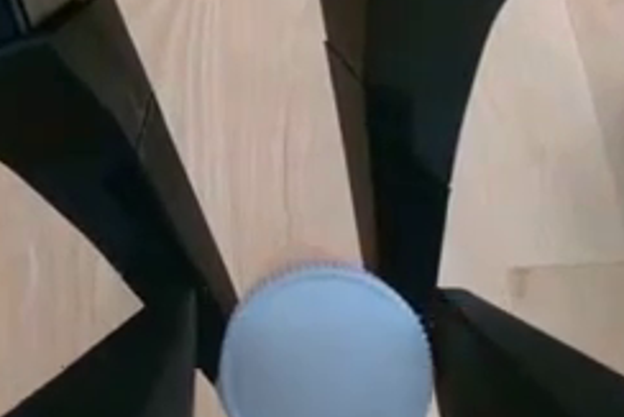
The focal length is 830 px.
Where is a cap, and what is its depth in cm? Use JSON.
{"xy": [326, 356], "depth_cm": 10.1}
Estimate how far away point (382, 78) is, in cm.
10.8
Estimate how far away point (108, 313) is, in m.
0.270
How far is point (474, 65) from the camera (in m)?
0.108
